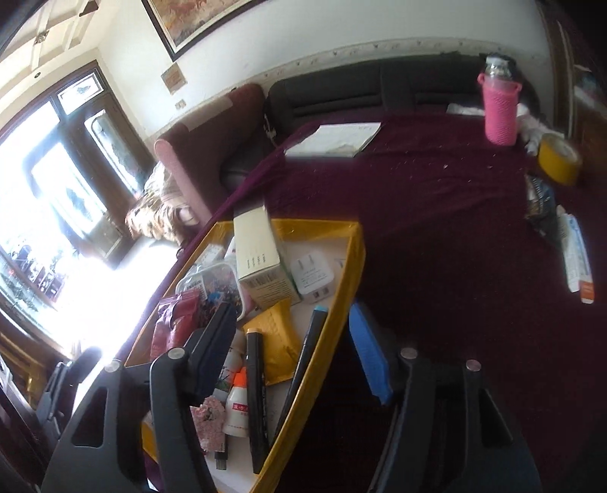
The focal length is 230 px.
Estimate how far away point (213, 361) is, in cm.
8.2
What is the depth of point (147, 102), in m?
1.986
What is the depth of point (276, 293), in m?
0.225
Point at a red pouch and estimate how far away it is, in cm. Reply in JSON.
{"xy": [178, 312], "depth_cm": 22.9}
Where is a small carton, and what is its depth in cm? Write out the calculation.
Position in the image: (264, 276)
Endpoints: (237, 269), (281, 253)
Span in pixels = √((281 − 237)² + (269 − 253)²) = 47 px
True span ≈ 4.3 cm
Distance from the camera = focal length × true span ÷ span in pixels = 230 × 4.3 ÷ 47 = 21.0 cm
